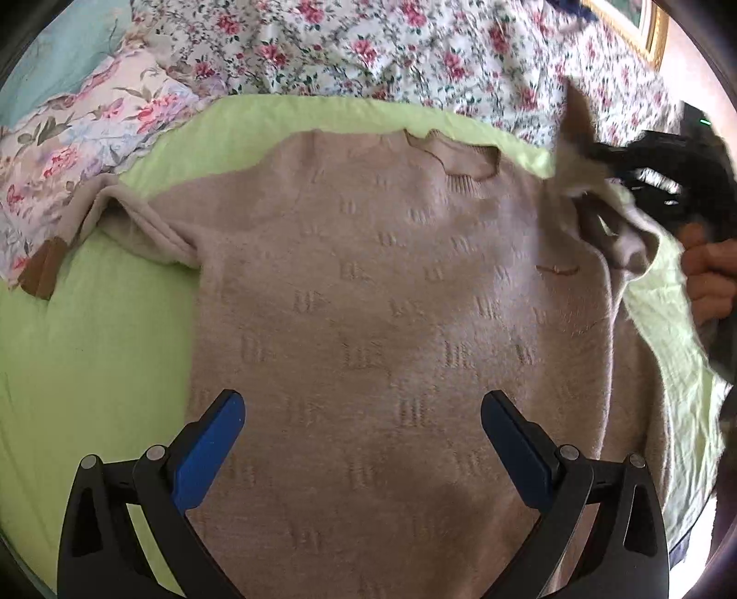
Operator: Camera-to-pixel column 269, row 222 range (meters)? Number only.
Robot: 0.22
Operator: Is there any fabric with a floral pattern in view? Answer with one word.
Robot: Yes
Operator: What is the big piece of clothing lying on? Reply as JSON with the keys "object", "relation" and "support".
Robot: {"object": "beige knit sweater", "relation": "on", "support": "light green sheet"}
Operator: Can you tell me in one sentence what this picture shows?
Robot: A beige knit sweater is spread out on a light green sheet with floral fabrics behind it, while a hand holding a black gripper device reaches in from the right and another gripper's jaws show at the bottom.
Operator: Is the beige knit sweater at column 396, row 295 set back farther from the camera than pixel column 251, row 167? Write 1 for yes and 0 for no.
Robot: 0
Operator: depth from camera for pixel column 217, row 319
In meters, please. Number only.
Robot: 0.17
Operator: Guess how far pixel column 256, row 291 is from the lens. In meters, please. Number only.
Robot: 0.18
